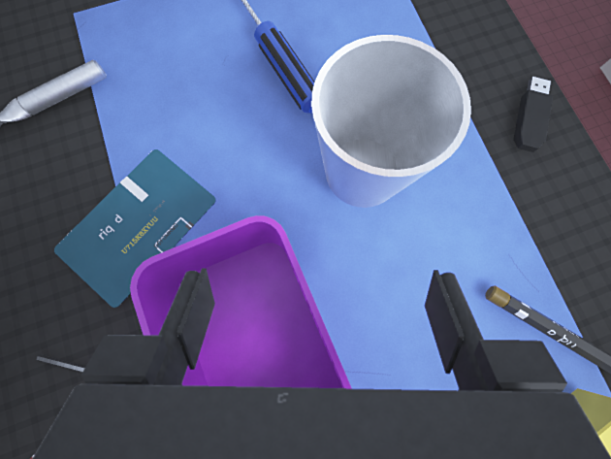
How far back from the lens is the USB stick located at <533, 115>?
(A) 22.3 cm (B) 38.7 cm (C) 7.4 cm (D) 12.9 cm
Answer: (A) 22.3 cm
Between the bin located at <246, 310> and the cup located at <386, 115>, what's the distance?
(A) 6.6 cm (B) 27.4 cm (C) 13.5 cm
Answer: (C) 13.5 cm
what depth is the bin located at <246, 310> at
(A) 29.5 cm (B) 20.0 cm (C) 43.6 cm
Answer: (B) 20.0 cm
